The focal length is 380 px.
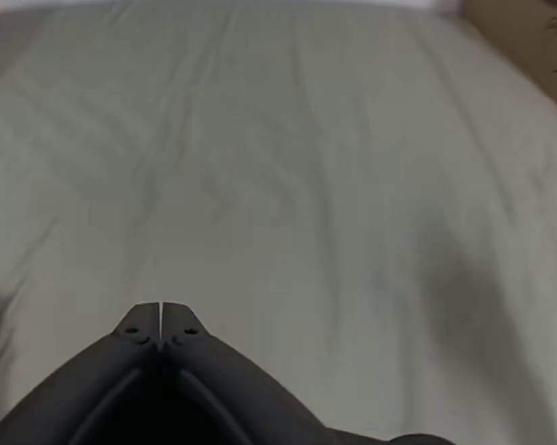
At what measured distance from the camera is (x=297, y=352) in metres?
0.347

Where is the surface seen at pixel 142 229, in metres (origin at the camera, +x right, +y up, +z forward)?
(-0.145, -0.010, 0.398)

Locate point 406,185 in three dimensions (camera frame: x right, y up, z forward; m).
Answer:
(0.174, 0.043, 0.510)

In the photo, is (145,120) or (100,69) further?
(100,69)

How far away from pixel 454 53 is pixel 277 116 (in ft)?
1.894

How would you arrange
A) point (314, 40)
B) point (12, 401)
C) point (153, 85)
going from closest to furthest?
point (12, 401)
point (153, 85)
point (314, 40)

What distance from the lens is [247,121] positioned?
0.544 metres

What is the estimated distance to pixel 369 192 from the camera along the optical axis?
490 mm

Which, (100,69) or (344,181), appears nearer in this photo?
(344,181)

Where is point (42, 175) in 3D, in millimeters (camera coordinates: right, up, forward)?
(-294, 52, 416)

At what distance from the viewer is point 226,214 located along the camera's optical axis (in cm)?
43.2

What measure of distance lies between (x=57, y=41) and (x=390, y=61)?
0.715m

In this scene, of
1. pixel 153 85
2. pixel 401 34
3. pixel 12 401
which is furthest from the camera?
pixel 401 34

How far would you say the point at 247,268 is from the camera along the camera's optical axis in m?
0.393

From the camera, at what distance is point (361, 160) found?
20.75 inches

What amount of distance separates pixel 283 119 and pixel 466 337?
384mm

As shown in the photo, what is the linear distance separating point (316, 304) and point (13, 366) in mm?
287

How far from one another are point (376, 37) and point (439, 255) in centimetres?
59.6

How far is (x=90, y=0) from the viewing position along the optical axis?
819 mm

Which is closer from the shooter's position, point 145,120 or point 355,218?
point 355,218

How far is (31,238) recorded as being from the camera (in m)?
0.360

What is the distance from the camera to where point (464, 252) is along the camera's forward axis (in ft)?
1.482

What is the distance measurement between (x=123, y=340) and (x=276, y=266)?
316mm
